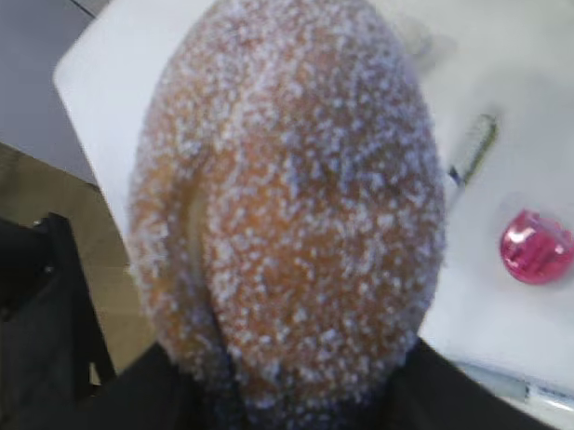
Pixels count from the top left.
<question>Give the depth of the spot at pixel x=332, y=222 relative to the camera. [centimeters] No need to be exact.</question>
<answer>7cm.</answer>
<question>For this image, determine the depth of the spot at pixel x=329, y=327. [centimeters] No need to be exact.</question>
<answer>7cm.</answer>
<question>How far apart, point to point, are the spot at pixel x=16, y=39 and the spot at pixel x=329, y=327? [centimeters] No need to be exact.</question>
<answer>110cm.</answer>
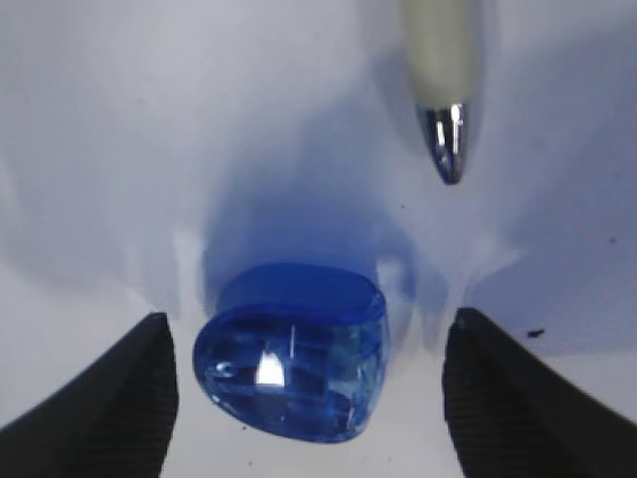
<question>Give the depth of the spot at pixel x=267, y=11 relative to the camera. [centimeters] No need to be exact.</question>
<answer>10cm.</answer>
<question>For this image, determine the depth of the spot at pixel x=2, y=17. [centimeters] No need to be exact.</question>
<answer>11cm.</answer>
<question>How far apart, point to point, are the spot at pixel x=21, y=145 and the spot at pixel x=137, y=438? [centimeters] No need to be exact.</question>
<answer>7cm.</answer>
